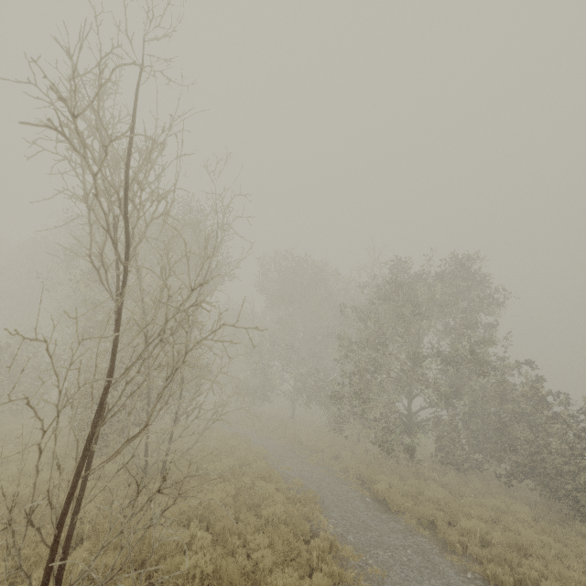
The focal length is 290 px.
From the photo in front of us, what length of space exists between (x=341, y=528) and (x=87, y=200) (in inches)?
429

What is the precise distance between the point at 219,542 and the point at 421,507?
6.95 meters

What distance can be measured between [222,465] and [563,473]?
45.8 feet

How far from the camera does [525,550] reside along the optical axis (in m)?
8.66

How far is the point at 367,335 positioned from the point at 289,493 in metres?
9.74

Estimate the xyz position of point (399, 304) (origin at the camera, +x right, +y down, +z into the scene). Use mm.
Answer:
(5617, 603, 15430)

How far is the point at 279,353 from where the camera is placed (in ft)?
83.9

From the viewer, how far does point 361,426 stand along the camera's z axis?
1716 centimetres

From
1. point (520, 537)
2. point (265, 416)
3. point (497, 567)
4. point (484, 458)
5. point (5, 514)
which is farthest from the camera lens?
point (265, 416)

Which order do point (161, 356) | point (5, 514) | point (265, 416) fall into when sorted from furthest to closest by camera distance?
point (265, 416) → point (161, 356) → point (5, 514)

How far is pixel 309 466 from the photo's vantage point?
49.0 ft

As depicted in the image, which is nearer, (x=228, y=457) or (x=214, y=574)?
(x=214, y=574)

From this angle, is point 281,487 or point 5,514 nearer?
point 5,514

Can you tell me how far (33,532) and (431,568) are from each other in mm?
9186

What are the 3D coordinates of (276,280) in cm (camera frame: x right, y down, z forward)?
(-164, -127, 3003)

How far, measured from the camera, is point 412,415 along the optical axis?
679 inches

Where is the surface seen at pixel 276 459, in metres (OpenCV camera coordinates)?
(-0.85, 8.78, 15.48)

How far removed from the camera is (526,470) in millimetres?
13203

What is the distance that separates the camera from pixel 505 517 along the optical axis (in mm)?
10133

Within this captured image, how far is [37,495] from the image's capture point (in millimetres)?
8047

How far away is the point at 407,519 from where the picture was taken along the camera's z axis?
10.0m

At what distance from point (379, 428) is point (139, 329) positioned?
14542mm

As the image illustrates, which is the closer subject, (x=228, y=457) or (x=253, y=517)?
(x=253, y=517)
